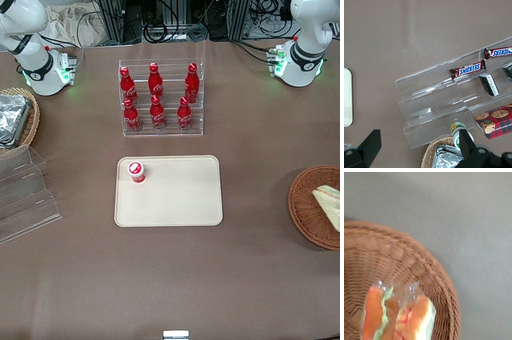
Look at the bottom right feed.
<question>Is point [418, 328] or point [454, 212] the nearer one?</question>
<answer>point [418, 328]</answer>
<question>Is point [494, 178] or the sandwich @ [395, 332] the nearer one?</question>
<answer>the sandwich @ [395, 332]</answer>
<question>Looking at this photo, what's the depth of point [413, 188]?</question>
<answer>34.0 centimetres</answer>
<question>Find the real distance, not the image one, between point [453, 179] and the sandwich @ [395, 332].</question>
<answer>27.0 centimetres</answer>
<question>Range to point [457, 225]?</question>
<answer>35.5 centimetres</answer>
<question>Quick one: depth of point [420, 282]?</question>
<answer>34.0 centimetres</answer>
